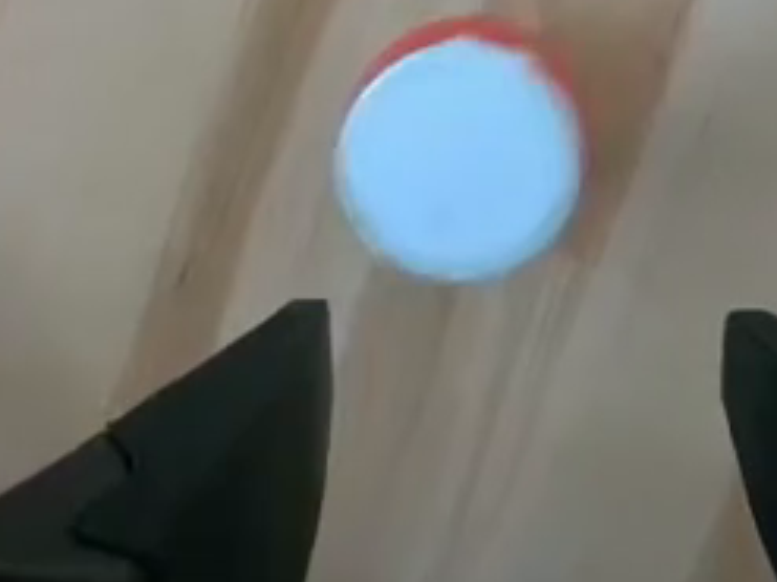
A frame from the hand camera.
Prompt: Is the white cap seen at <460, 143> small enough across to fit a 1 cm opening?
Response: no

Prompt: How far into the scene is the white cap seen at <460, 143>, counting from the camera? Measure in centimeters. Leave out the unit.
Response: 11.2

